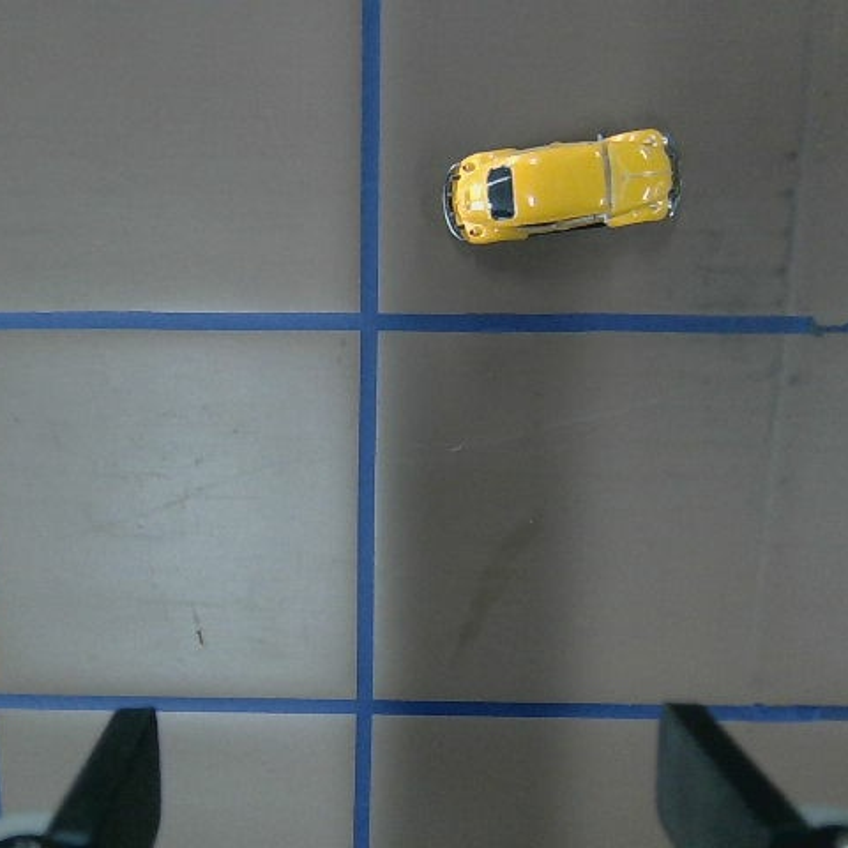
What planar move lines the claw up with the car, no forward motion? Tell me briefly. I'd say 4.9 in to the right and 6.1 in up.
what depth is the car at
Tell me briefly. Roughly 16.4 in from the viewpoint.
